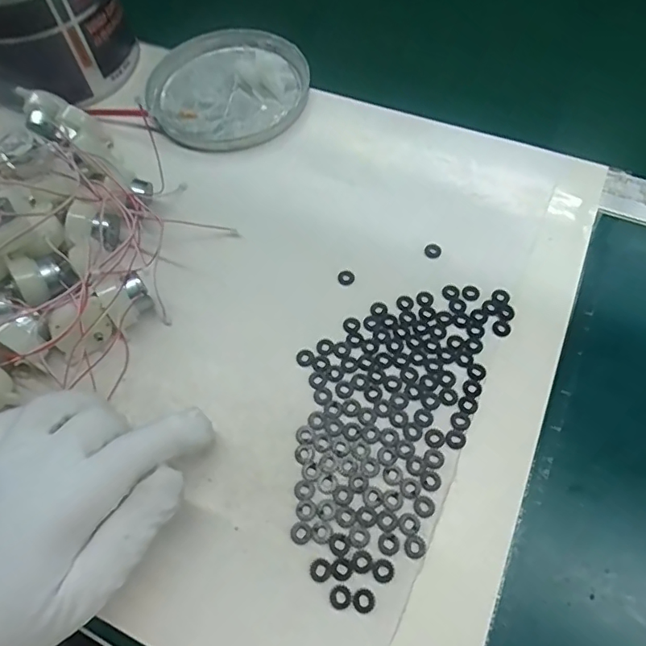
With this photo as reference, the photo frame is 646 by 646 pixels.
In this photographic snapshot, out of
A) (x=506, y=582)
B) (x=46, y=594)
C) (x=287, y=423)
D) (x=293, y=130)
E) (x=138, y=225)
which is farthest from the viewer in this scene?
(x=293, y=130)

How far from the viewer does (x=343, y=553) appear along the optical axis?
0.244 m

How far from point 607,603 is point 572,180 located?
0.860ft

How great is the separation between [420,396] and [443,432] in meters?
0.023

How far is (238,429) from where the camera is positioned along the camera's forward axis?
28.0 cm

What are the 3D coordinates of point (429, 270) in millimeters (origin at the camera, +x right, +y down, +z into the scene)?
(69, -34, 323)

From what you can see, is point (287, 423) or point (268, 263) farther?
point (268, 263)

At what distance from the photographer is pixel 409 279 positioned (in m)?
0.320

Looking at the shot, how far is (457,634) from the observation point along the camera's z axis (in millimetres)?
229

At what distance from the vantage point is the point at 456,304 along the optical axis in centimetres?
30.9

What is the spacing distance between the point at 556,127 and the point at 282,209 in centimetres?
79.2

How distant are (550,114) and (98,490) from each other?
3.242ft

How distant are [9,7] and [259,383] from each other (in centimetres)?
31.3

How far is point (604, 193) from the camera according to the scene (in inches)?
13.52

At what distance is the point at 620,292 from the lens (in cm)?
31.0

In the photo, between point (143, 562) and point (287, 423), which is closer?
point (143, 562)

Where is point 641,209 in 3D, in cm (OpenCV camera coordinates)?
(21.6, -7.7, 33.9)

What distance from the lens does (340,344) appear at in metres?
0.299

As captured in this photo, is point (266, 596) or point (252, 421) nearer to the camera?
point (266, 596)

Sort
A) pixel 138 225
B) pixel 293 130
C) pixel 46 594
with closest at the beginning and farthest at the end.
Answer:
pixel 46 594, pixel 138 225, pixel 293 130

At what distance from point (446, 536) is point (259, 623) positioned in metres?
0.098

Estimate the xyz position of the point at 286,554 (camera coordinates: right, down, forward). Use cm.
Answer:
(-1.8, 11.4, 24.5)

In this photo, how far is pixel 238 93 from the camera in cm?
41.1
